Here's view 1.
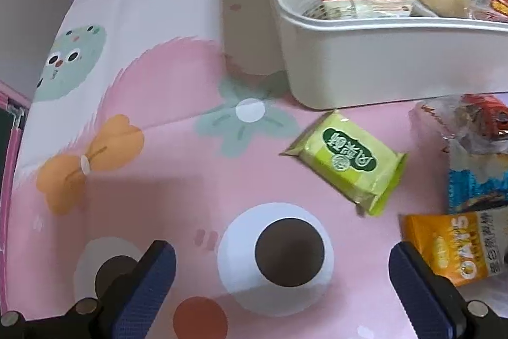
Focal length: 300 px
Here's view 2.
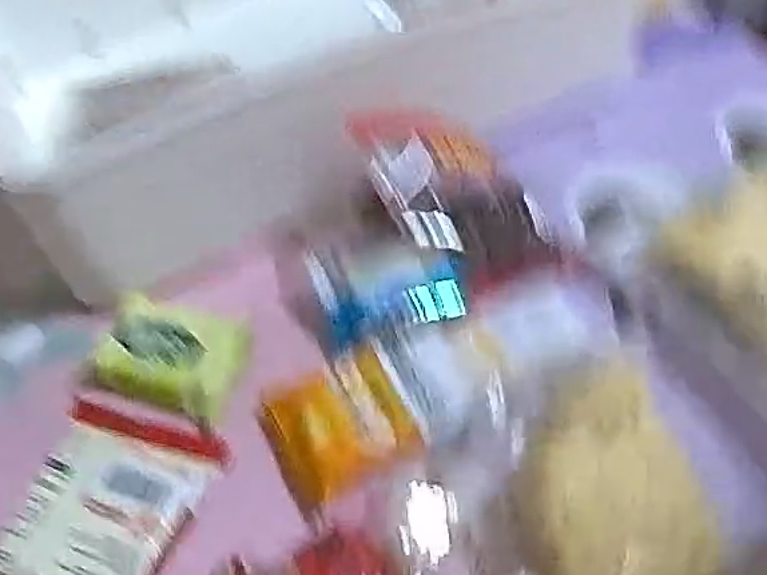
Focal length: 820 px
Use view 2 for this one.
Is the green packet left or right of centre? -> left
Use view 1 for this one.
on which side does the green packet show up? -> right
